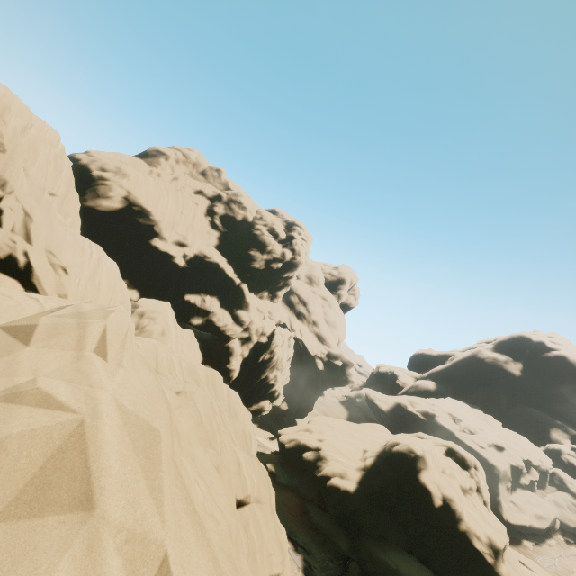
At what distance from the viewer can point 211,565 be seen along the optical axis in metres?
2.41

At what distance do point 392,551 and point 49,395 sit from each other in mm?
34760

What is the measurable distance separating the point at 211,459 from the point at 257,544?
22.7ft

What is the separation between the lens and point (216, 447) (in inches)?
378

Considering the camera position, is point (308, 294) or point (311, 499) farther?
point (308, 294)

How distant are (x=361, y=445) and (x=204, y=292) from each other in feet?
96.3

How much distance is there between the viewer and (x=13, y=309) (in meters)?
3.81

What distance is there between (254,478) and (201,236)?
37631 mm

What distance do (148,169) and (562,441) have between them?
342ft

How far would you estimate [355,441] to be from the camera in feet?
123

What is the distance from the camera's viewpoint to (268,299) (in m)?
50.2

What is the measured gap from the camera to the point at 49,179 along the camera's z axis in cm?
2661

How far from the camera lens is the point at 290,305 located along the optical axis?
72.8m

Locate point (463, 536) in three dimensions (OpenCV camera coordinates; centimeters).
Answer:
(1560, 2206, 2553)

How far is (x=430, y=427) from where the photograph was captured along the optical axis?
205ft

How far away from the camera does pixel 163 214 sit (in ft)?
125

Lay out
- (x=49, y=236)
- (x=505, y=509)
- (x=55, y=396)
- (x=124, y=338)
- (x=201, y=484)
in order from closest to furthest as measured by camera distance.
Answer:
(x=55, y=396) → (x=124, y=338) → (x=201, y=484) → (x=49, y=236) → (x=505, y=509)

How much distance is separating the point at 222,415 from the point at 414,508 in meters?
24.3

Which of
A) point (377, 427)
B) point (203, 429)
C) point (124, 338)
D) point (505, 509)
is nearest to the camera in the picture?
point (124, 338)

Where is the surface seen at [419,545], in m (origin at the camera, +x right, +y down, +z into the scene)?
(12.83, 25.08, 28.02)

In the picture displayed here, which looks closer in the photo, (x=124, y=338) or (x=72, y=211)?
(x=124, y=338)

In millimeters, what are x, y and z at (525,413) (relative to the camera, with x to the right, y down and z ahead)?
(64383, 34085, 78188)
